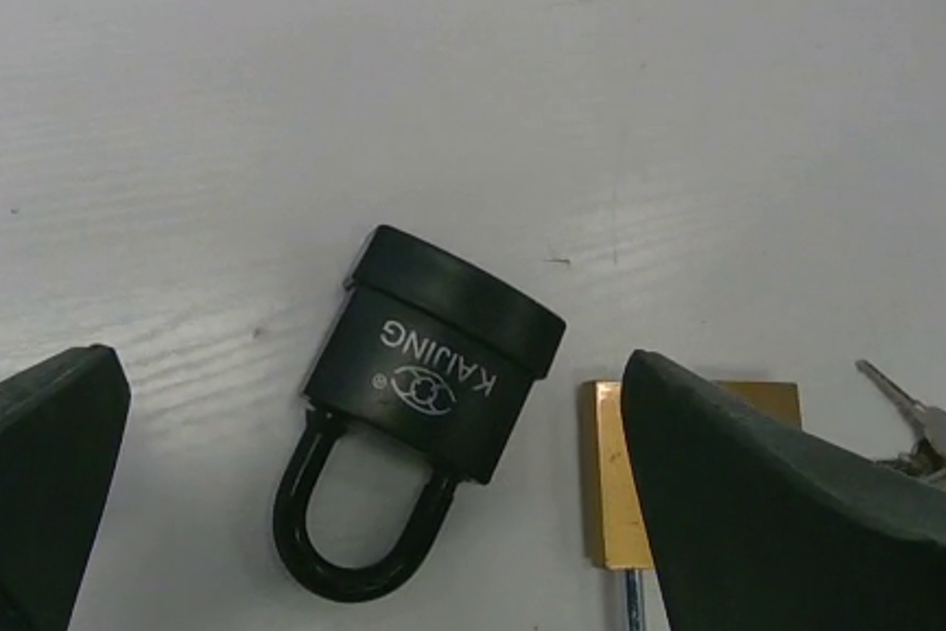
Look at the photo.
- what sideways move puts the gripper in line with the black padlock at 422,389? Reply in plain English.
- That's 1.1 centimeters right.
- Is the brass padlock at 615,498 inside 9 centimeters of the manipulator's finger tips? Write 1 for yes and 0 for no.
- 0
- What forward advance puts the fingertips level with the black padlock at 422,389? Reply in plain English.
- 2.8 centimeters more.
